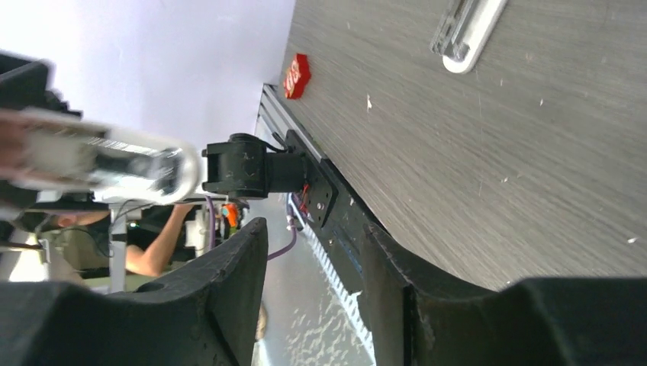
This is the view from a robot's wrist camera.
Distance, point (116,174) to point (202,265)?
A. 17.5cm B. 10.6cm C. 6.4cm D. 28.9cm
C.
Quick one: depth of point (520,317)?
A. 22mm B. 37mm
B.
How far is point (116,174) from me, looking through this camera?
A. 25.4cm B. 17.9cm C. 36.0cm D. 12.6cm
D.
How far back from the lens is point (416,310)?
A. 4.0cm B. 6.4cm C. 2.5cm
B.
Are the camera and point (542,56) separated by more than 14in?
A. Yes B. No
B.
